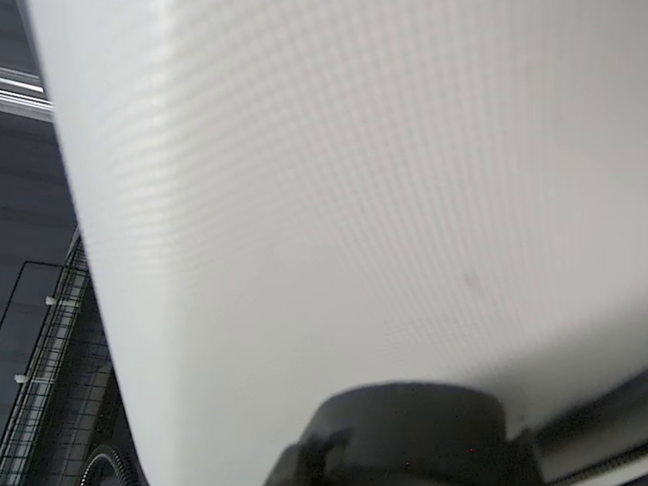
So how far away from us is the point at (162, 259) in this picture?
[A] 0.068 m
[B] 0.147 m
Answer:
[A]
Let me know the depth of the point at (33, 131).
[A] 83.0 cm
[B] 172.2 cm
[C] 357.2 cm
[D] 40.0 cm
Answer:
[A]
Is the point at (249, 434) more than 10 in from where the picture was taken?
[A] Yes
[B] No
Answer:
[B]
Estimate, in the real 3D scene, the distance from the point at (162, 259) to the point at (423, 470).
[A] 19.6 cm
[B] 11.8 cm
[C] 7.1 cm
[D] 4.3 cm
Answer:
[D]
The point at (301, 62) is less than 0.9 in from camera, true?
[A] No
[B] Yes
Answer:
[A]
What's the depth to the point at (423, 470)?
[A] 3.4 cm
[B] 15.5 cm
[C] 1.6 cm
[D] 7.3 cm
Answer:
[D]
